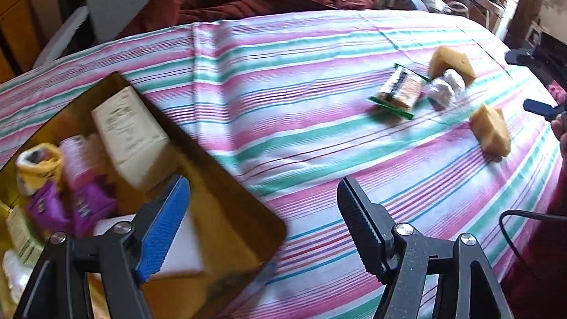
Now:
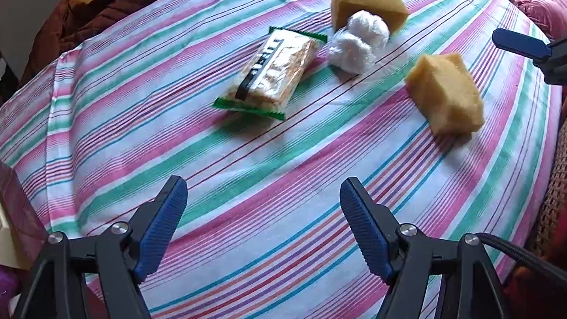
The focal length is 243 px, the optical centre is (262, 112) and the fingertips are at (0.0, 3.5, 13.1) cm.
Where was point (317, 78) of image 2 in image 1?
[422, 104]
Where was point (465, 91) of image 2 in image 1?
[503, 129]
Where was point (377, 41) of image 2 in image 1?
[457, 90]
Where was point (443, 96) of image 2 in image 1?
[491, 127]
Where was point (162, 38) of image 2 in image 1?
[311, 44]
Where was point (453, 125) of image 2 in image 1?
[494, 146]
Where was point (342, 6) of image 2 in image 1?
[440, 63]
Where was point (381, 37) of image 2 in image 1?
[460, 89]
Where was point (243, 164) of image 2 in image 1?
[387, 139]
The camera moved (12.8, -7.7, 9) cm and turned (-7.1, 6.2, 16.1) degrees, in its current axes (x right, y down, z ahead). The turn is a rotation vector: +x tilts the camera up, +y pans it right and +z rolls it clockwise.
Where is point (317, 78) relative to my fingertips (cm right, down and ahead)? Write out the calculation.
Match in image 1: (422, 104)
Lens distortion: too large to triangulate
Depth ≈ 21.6 cm
Right of the camera = (x - centre x) × depth / focal length = (317 - 262) × 21.6 / 243 = 4.9 cm
Down from the camera = (y - centre y) × depth / focal length = (78 - 112) × 21.6 / 243 = -3.0 cm
Offset = (right, down, depth) - fingertips = (4.9, -3.0, 21.6) - (0.0, 3.5, 13.1) = (4.9, -6.5, 8.5) cm
Between the fingers? no
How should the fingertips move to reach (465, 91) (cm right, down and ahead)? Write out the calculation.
Match in image 1: (503, 129)
Lens distortion: too large to triangulate
Depth ≈ 14.9 cm
Right of the camera ≈ 16.9 cm
Down from the camera ≈ -1.8 cm
Offset = (right, down, depth) - fingertips = (16.9, -1.8, 14.9) - (0.0, 3.5, 13.1) = (16.9, -5.3, 1.8) cm
Between the fingers? no
